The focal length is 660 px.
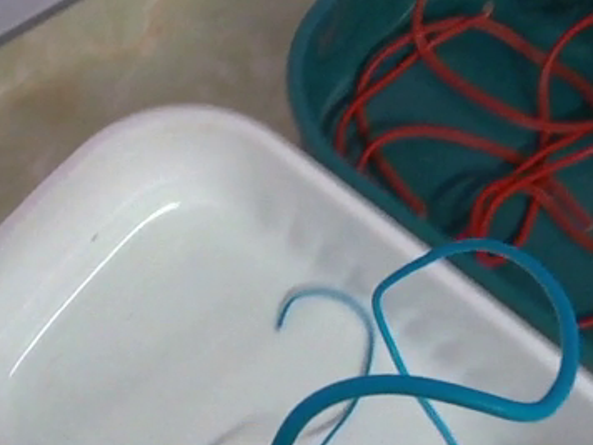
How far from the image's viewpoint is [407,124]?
1.001 feet

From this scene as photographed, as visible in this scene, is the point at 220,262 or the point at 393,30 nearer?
the point at 220,262

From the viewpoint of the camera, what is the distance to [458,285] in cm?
22.1

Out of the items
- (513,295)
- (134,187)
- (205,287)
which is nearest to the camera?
(513,295)

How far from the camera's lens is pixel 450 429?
0.877ft

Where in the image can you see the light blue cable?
[465, 245]

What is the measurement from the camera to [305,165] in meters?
0.229

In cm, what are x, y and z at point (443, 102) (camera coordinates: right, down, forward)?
(6.8, -5.6, 31.0)

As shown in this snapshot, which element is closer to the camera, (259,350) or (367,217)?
(367,217)

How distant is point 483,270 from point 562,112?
0.130 meters

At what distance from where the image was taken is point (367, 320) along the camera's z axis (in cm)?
27.5

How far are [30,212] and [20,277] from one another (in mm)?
29

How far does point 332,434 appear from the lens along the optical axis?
0.858 ft

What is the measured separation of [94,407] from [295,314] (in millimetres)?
90

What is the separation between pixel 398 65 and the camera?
311 millimetres

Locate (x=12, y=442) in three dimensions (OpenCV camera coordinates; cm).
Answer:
(-10.9, 8.4, 24.2)

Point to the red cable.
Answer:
[548,159]

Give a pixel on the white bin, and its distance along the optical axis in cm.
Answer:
(64,345), 26.1 cm

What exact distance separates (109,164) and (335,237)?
0.291 ft

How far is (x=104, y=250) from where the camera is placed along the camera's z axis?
0.267 metres
